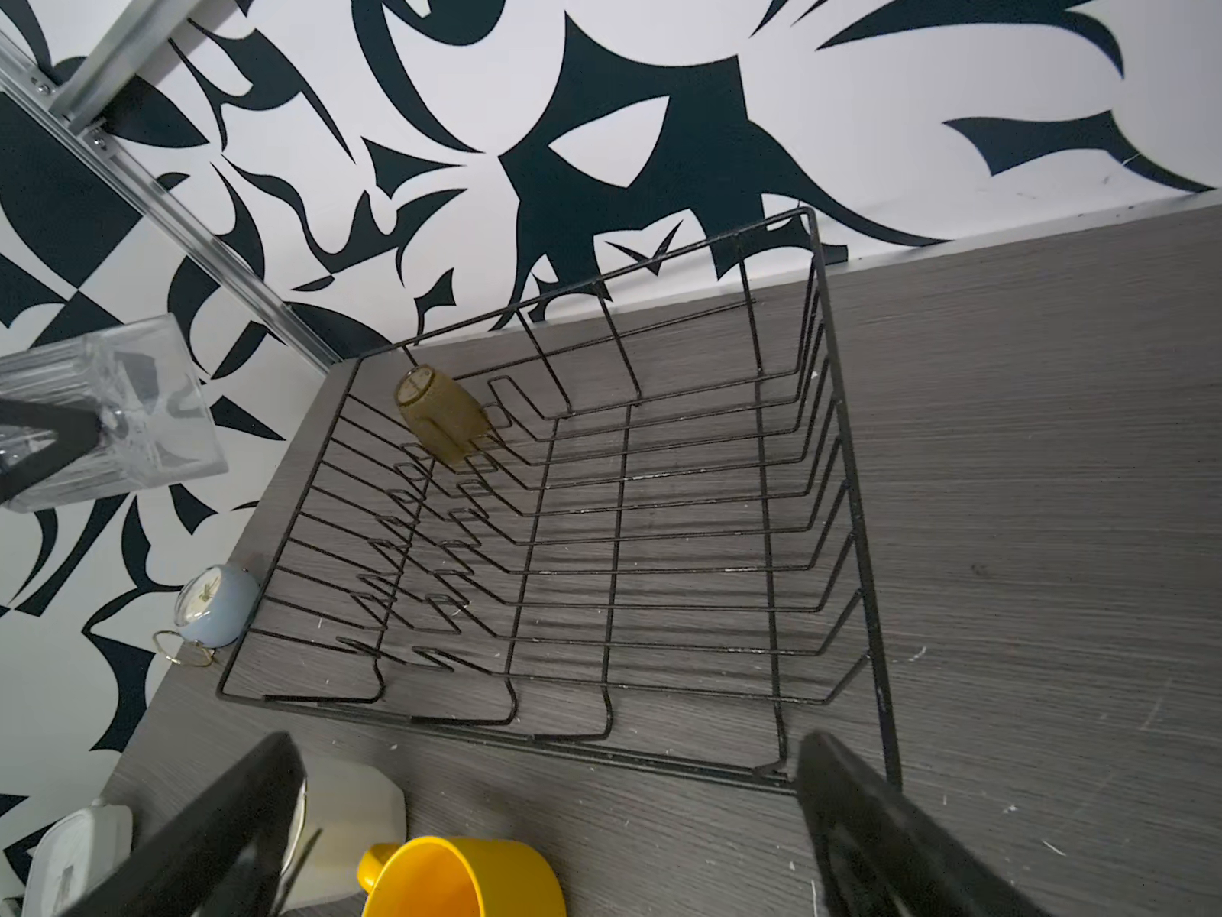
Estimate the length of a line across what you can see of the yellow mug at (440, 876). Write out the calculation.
Actual size ≈ 11.7 cm
Edges: (357, 876), (555, 876)
Apparent size = 555 − 357 = 198 px
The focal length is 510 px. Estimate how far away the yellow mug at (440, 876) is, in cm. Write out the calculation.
Depth = focal length × actual size / apparent size = 510 × 11.7 / 198 = 30.1 cm
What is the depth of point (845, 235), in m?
0.475
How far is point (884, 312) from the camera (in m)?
0.421
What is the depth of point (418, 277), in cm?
68.8
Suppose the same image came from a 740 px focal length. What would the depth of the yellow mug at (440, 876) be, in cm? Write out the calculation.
Depth = focal length × actual size / apparent size = 740 × 11.7 / 198 = 43.7 cm
